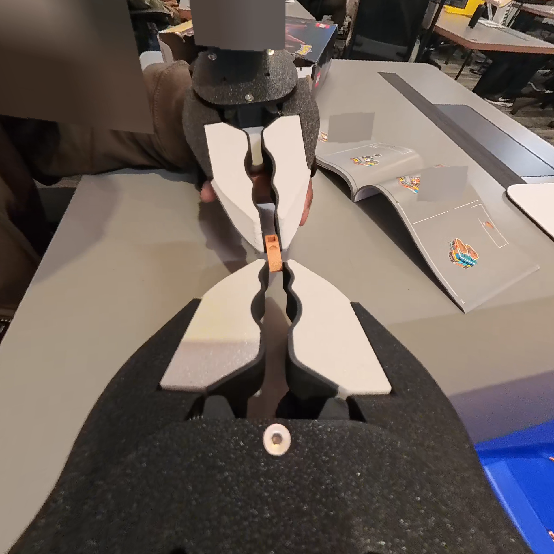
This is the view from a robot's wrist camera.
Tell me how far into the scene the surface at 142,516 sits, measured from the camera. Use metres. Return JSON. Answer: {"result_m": 0.040}
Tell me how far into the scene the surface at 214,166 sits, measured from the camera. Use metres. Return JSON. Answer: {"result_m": 0.148}
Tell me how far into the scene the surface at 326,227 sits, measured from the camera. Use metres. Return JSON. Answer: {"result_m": 0.266}
